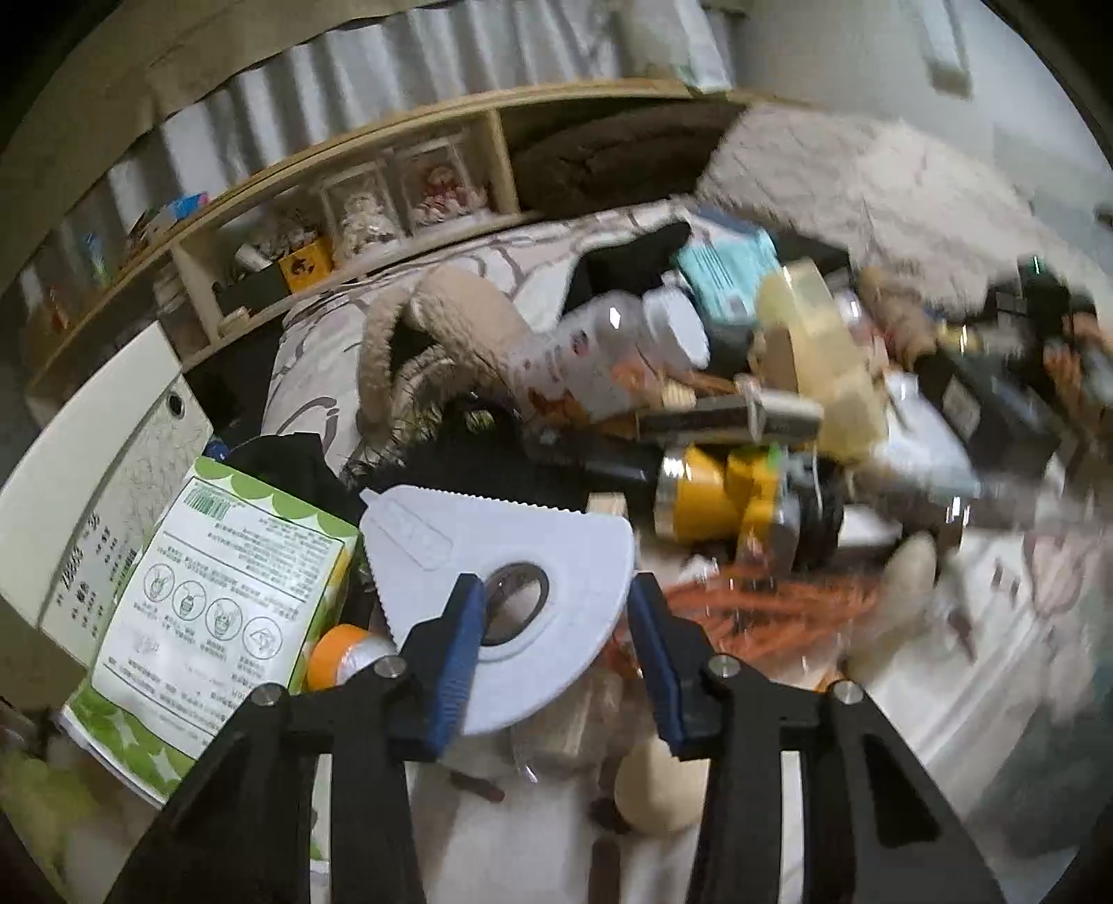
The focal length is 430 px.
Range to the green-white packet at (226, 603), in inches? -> Roughly 5.1 in from the viewpoint.
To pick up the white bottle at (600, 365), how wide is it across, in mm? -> Around 66 mm, I'd say.
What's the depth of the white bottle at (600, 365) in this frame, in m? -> It's about 0.221 m away.
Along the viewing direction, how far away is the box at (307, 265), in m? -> It's about 0.716 m away.
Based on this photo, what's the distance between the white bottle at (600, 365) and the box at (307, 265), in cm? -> About 83.1 cm, straight-line.
